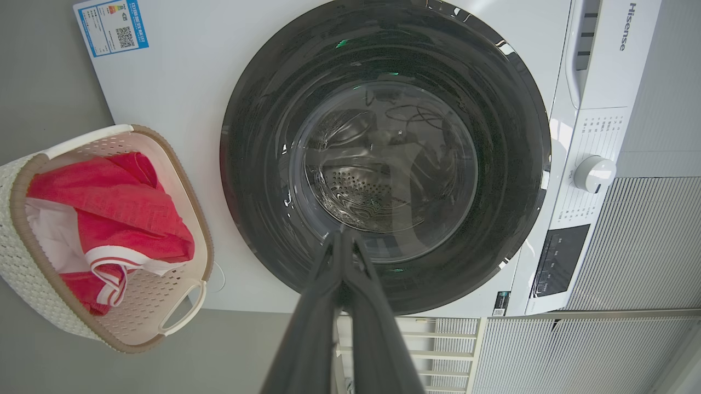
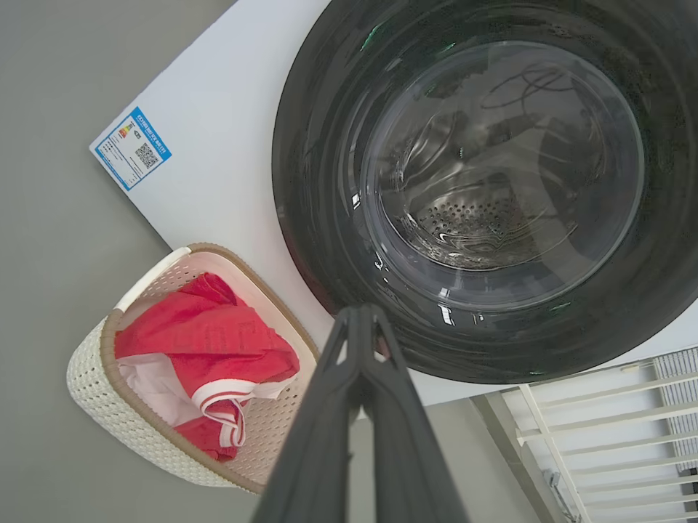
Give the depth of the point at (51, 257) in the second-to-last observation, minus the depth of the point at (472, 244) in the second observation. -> -14.0 cm
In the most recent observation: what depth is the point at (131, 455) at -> approximately 38.9 cm
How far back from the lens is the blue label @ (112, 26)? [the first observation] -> approximately 35.1 cm
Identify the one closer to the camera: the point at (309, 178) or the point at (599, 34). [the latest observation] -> the point at (599, 34)
